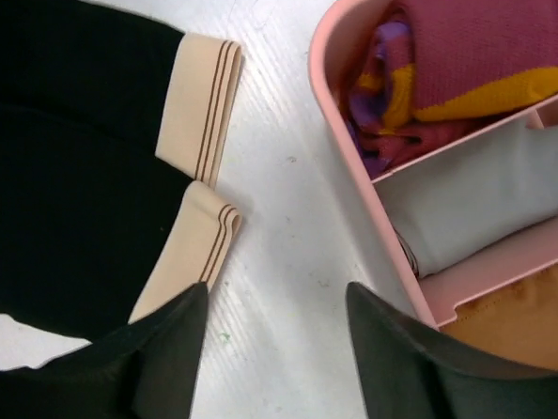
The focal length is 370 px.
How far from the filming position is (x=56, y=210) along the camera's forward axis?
224 mm

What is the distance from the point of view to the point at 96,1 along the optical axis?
0.711ft

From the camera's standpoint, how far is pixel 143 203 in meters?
0.22

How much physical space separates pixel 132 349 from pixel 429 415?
0.196 feet

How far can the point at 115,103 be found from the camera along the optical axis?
0.22 meters

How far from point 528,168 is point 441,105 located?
0.07 m

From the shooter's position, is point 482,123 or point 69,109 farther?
point 69,109

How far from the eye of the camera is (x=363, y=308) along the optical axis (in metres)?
0.12

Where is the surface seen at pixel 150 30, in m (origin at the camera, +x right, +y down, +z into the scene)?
(-0.075, -0.104, 0.215)

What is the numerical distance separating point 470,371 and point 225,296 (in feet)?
0.57

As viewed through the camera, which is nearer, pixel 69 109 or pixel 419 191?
pixel 419 191

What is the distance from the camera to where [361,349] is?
0.12 metres

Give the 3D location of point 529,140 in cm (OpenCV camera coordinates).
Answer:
(11.7, -3.2, 17.2)

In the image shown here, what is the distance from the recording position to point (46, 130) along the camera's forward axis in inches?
8.76

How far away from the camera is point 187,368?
10.6 centimetres

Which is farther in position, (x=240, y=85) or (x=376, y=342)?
(x=240, y=85)

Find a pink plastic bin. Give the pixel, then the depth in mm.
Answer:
(324, 89), 128 mm

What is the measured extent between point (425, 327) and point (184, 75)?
0.19 metres
